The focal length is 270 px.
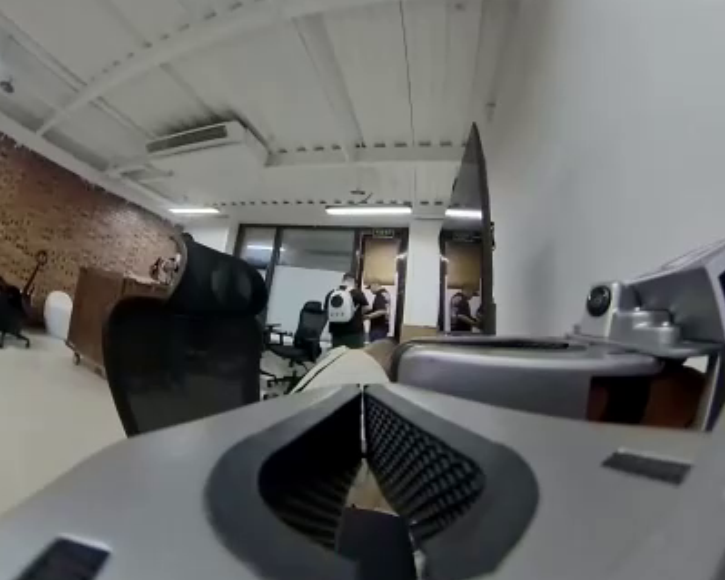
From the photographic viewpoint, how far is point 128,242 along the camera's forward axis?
3.908 meters

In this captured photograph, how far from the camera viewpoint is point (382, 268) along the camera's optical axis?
453.8cm

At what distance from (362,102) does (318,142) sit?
83.2 centimetres

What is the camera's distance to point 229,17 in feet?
3.808

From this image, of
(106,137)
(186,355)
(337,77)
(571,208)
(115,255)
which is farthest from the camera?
(115,255)

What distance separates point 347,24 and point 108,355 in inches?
85.32

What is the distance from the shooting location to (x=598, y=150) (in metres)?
0.659

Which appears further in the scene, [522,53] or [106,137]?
[106,137]

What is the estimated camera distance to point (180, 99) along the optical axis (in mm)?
2023

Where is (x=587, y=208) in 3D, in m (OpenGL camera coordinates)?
(0.789, 0.258, -0.776)

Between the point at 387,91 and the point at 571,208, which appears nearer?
the point at 571,208

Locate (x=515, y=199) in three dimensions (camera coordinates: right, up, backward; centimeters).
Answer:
(99.0, 56.0, -157.9)

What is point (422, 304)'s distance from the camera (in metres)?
4.166

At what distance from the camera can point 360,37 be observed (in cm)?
144.6

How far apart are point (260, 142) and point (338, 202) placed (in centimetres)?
174.9

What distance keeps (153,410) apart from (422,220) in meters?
4.439

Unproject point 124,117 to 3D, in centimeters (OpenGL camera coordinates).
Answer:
(-283.0, 193.9, -219.0)

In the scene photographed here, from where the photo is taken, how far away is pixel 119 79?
1.444 metres

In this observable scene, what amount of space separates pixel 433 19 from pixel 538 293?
5.916 ft

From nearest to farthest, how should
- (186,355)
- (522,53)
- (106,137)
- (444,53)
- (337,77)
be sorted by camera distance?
(186,355) → (522,53) → (444,53) → (337,77) → (106,137)

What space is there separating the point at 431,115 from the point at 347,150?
983mm

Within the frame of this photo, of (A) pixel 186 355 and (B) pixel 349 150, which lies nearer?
(A) pixel 186 355

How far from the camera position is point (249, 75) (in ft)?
5.865
